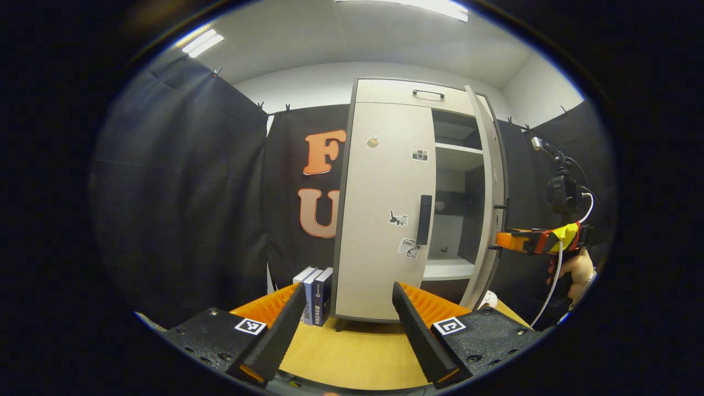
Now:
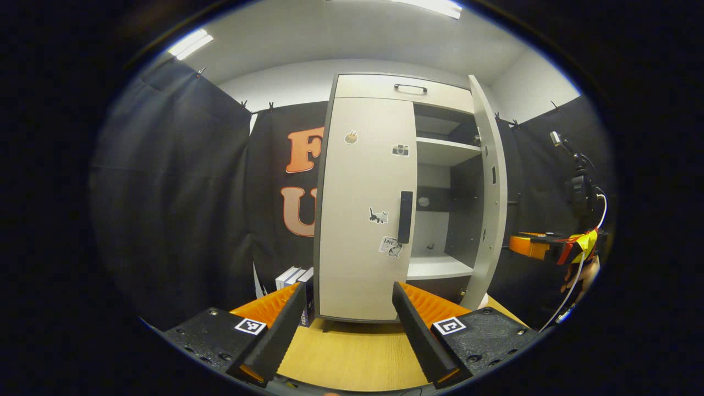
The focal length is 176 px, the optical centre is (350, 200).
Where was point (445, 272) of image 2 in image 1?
[459, 274]
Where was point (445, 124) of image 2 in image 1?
[461, 129]
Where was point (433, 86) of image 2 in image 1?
[450, 92]
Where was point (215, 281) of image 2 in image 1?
[228, 279]
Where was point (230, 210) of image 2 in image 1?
[247, 210]
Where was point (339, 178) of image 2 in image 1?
[361, 181]
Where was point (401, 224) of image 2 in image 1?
[420, 227]
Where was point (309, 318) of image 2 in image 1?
[323, 318]
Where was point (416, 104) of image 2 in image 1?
[434, 110]
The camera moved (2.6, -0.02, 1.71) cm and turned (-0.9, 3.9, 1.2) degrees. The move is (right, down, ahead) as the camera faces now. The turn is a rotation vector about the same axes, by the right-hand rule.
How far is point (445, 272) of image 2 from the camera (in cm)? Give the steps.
Match in image 1: (459, 274)
Lens distortion: too large to triangulate
Depth by eye ≈ 45.9 cm
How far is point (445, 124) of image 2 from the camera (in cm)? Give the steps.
Match in image 1: (461, 129)
Lens distortion: too large to triangulate
Depth by eye ≈ 56.9 cm
